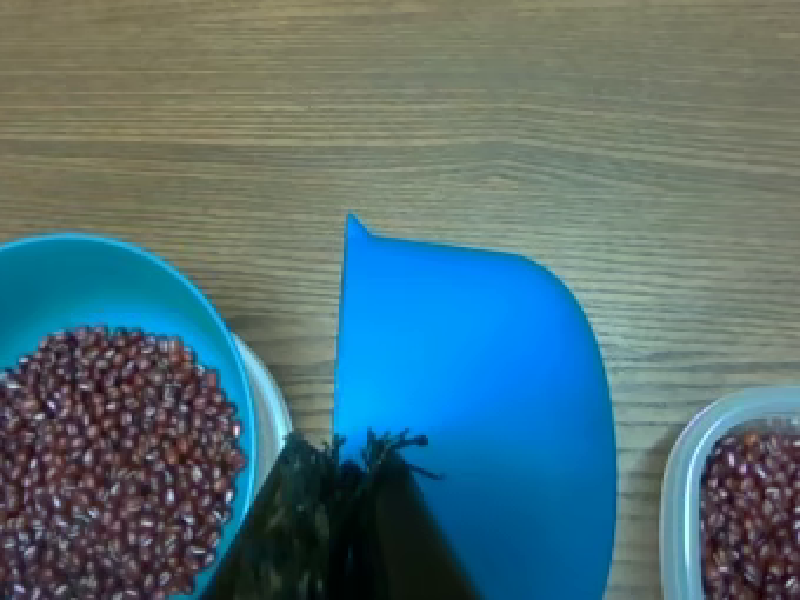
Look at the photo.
Q1. How long is a straight line from the fingertips to the bowl at (62,281)?
A) 261 millimetres
B) 548 millimetres
A1. A

